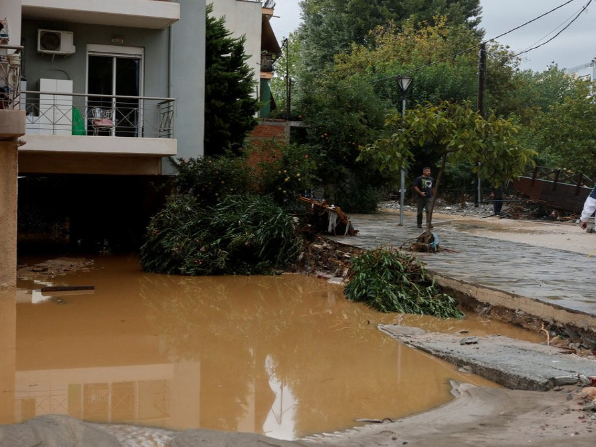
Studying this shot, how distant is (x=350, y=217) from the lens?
26.8 m

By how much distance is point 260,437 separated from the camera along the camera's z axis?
5.37m

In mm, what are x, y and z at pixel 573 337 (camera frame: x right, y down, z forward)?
(3237, 1336, 9034)

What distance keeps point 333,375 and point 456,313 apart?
3850mm

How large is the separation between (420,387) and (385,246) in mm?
9421

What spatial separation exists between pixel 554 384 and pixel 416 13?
44970 mm

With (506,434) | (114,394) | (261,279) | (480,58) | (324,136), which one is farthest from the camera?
(480,58)

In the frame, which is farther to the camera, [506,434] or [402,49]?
[402,49]

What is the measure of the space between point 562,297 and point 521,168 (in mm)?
5975

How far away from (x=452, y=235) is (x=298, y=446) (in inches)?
643

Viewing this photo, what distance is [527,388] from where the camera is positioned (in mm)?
6858

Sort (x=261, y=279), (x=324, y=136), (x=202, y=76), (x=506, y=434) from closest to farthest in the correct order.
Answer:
(x=506, y=434)
(x=261, y=279)
(x=202, y=76)
(x=324, y=136)

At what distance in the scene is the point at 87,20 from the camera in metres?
16.8

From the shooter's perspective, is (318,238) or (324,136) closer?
(318,238)

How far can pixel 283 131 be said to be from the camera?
27027mm

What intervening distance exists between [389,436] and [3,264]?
350 inches

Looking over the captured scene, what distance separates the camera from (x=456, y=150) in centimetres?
1567

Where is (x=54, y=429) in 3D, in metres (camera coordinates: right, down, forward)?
(-1.72, 1.46, 5.28)

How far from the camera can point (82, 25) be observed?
17040 millimetres

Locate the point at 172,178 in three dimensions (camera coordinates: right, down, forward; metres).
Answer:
(-2.88, -1.04, 17.24)

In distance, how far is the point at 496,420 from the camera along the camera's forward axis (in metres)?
5.96

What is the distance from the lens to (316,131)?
27.6 meters

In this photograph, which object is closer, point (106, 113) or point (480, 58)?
point (106, 113)
